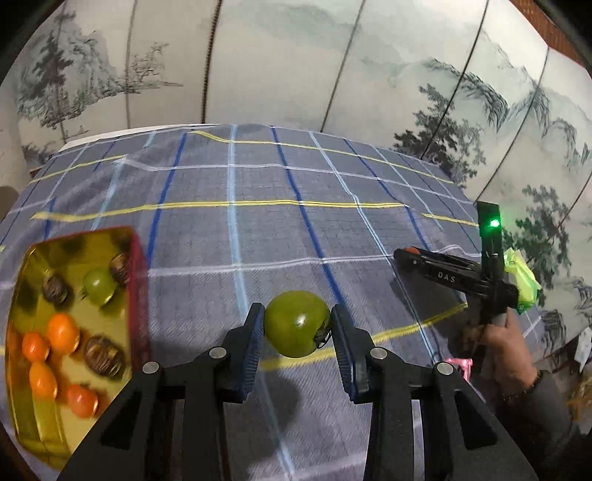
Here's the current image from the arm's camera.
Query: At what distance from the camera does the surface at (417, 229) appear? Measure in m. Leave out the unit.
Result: 0.369
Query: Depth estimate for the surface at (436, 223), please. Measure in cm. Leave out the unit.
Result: 41.4
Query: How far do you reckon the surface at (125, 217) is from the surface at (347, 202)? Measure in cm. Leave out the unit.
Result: 34.5
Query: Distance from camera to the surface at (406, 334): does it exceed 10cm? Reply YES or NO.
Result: YES
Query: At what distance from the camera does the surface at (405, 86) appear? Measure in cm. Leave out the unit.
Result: 66.6
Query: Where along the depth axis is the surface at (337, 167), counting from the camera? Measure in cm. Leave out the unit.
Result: 45.3
